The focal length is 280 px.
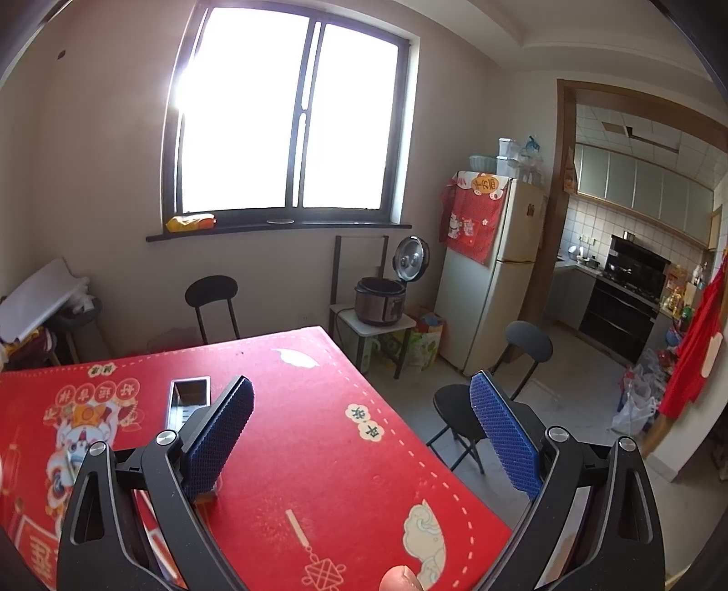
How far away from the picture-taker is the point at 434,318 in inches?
77.90

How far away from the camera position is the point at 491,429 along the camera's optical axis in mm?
93

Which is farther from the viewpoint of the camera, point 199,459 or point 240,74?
point 240,74

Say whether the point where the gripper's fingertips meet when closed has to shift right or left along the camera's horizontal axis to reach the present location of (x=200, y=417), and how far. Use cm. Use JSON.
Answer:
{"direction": "left", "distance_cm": 5.6}

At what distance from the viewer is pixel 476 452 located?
1.16 m

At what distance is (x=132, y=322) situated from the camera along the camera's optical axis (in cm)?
113.2

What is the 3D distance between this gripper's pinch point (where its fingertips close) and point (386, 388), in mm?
1680

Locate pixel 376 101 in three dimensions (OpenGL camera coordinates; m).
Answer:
(0.112, 1.307, -1.486)

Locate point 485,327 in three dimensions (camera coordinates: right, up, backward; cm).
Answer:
(82.2, -16.0, -169.8)

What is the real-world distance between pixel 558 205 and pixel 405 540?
2.11m

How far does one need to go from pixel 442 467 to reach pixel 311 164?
158.2 cm

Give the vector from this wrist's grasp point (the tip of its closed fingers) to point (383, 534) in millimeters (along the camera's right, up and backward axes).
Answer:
(38, -322, -194)

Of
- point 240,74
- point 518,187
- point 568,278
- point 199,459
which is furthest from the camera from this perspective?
point 568,278

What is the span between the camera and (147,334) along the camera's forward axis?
1201mm

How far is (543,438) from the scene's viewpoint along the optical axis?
67 mm

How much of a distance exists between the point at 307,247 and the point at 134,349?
3.806ft

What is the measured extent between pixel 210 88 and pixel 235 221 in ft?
2.54

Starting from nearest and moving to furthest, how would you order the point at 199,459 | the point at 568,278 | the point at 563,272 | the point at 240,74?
1. the point at 199,459
2. the point at 240,74
3. the point at 563,272
4. the point at 568,278

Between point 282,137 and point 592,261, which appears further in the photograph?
point 592,261

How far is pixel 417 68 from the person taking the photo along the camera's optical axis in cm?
136.0

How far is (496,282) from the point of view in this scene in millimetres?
1557

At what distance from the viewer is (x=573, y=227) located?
2818 mm

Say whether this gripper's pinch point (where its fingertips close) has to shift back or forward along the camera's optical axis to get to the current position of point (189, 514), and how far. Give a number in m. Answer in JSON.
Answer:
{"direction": "back", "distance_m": 0.088}

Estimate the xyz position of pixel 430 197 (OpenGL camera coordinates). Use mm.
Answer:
(500, 732, -1833)

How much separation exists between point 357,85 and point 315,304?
4.693ft

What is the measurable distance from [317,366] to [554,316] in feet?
10.62

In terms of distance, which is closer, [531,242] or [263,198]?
[263,198]
